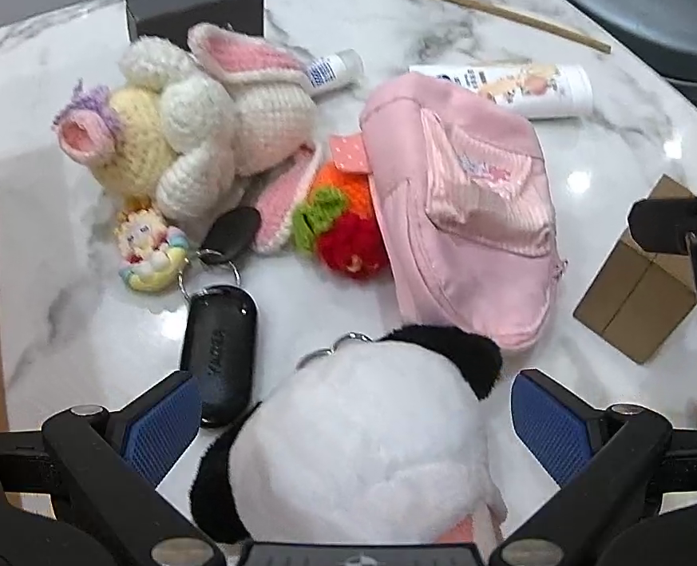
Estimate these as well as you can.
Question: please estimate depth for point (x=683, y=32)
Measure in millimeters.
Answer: 478 millimeters.

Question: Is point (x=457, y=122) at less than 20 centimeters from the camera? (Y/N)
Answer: N.

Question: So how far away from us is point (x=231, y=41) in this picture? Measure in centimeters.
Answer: 27.1 centimeters.

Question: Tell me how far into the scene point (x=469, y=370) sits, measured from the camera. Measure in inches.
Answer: 8.0 inches.

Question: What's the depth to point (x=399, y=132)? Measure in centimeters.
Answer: 23.4 centimeters.

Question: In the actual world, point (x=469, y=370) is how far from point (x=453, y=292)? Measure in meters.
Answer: 0.029 meters.

